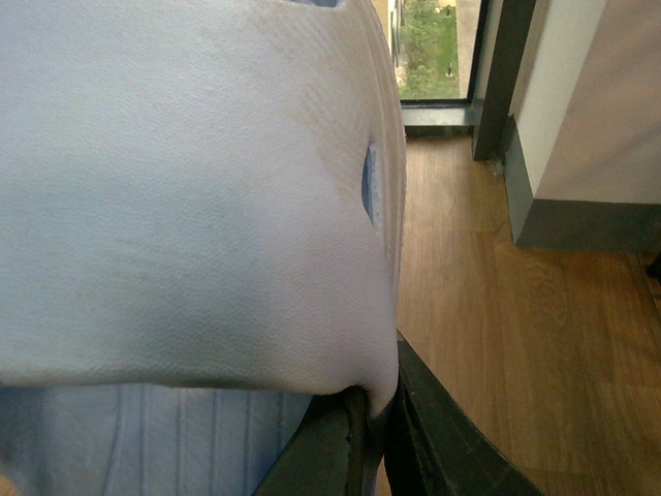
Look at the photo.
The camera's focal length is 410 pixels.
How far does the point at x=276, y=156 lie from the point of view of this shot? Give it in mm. 68 mm.
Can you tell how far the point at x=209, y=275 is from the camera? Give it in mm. 62 mm.
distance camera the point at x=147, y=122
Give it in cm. 6.5 cm.
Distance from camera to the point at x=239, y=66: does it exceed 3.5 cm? Yep.
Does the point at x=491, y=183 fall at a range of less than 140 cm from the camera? Yep.
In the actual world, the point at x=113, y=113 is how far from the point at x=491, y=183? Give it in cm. 85.9 cm.
